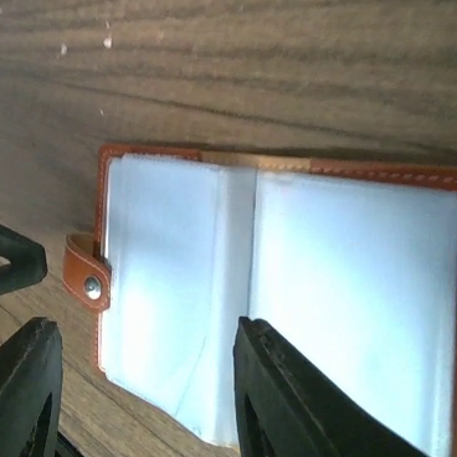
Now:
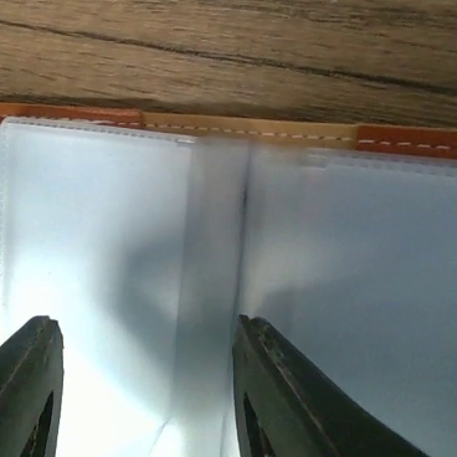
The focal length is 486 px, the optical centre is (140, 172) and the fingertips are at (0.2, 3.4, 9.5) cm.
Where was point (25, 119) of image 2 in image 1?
[136, 155]
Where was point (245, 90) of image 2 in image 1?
[257, 137]
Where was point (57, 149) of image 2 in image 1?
[152, 175]
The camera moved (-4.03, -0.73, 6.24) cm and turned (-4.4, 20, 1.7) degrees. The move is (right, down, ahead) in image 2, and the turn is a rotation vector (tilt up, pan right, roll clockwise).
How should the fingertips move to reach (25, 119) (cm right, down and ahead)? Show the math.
Same point in image 1: (136, 155)
Lens distortion: small
Corrected for the turn = (136, 155) rotated by (4.4, -20, -1.7) degrees = (-43, 117)
Shift in x = -43 − 25 = -68 px
Pixels from centre = -43 − 140 = -183 px
Depth = (focal length × move right − pixels from centre × move ahead) ÷ shift = (486 × (-4.03) − (-183) × 6.24) ÷ (-68) = (-1958.58 − (-1141.92)) ÷ (-68) = -816.66 ÷ (-68) = 12.0 cm
Right of the camera = (x − centre x) × depth ÷ focal length = (25 − 140) × 12.0 ÷ 486 = -2.8 cm
Down from the camera = (y − centre y) × depth ÷ focal length = (119 − 172) × 12.0 ÷ 486 = -1.3 cm
Offset = (right, down, depth) − fingertips = (-2.8, -1.3, 12.0) − (0.2, 3.4, 9.5) = (-3.0, -4.7, 2.5) cm
If I closed now, would that point be between the fingertips? no
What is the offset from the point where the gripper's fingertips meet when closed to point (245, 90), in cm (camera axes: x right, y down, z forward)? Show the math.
Same point in image 1: (257, 137)
Lens distortion: small
Corrected for the turn = (257, 137) rotated by (4.4, -20, -1.7) degrees = (83, 99)
Shift in x = 83 − 245 = -162 px
Pixels from centre = 83 − 140 = -57 px
Depth = (focal length × move right − pixels from centre × move ahead) ÷ shift = (486 × (-4.03) − (-57) × 6.24) ÷ (-162) = (-1958.58 − (-355.68)) ÷ (-162) = -1602.9 ÷ (-162) = 9.9 cm
Right of the camera = (x − centre x) × depth ÷ focal length = (245 − 140) × 9.9 ÷ 486 = 2.1 cm
Down from the camera = (y − centre y) × depth ÷ focal length = (90 − 172) × 9.9 ÷ 486 = -1.7 cm
Offset = (right, down, depth) − fingertips = (2.1, -1.7, 9.9) − (0.2, 3.4, 9.5) = (1.9, -5.1, 0.4) cm
If I closed now, would that point be between the fingertips? no
